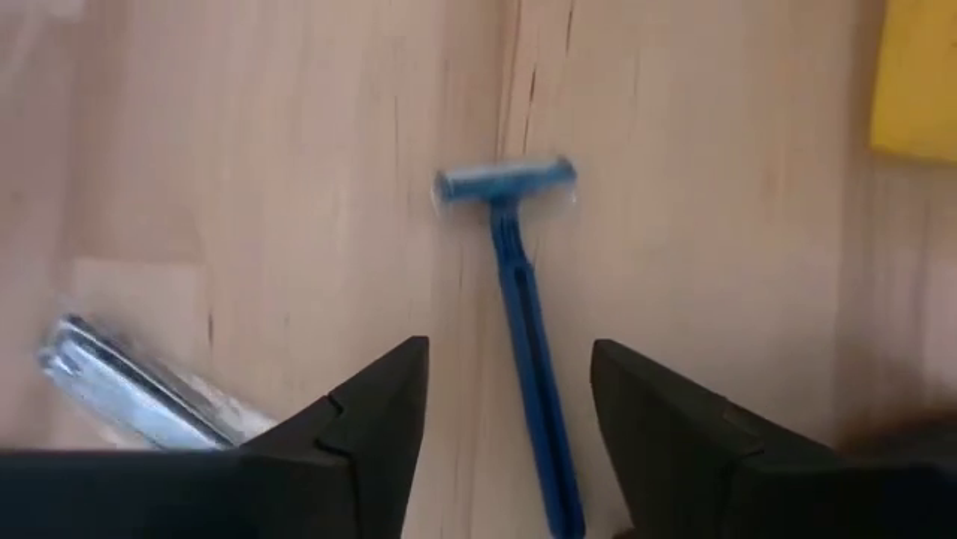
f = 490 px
Moving straight along its axis, the tool tip reaches the level of the blue razor after 1.8 in.
You point straight at the blue razor after moving 0.1 in to the left and 1.2 in up.
